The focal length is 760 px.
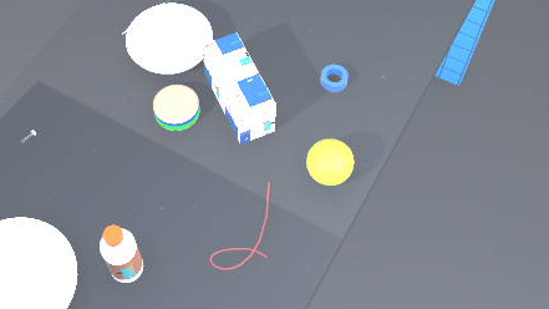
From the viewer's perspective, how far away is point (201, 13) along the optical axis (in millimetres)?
1471

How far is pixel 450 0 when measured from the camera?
1551mm

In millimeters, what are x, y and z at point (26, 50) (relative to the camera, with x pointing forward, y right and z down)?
(2403, -803, -337)

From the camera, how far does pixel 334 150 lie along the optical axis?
129.8 centimetres

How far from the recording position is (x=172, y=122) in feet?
4.49

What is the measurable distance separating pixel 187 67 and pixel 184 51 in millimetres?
79

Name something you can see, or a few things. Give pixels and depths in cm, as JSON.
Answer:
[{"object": "plate", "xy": [10, 282], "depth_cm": 124.9}, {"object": "can", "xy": [176, 107], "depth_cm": 137.9}, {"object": "box", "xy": [239, 87], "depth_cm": 132.9}]

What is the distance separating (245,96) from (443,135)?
1107 mm

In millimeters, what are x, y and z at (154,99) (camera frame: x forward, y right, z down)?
(1389, -221, -102)

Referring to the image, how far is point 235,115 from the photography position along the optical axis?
132.1 centimetres

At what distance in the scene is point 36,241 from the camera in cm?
127.9

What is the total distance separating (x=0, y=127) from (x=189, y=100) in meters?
0.36

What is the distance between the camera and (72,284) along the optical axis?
48.54 inches

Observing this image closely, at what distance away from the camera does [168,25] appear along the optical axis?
1.50m
